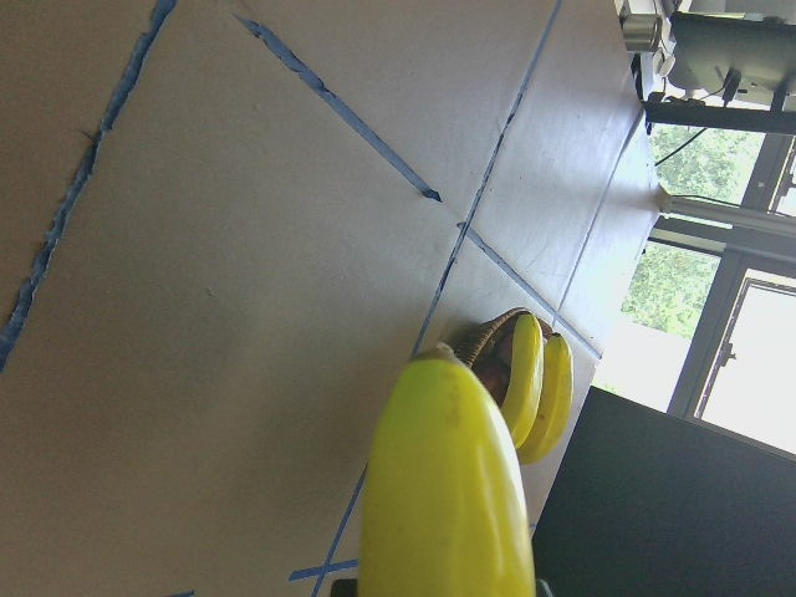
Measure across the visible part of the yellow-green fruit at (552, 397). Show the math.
True size ≈ 15.2 cm
Endpoints: (535, 461), (566, 345)
Size in pixels = √((566 − 535)² + (461 − 345)²) = 120 px
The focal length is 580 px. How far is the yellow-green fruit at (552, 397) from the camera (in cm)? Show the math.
Depth = focal length × true size ÷ size in pixels = 580 × 15.2 ÷ 120 = 73.5 cm
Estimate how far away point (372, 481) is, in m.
0.244
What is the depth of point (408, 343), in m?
0.615
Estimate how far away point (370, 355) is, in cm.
56.2
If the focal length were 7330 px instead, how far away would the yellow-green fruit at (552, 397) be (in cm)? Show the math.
Depth = focal length × true size ÷ size in pixels = 7330 × 15.2 ÷ 120 = 928.5 cm
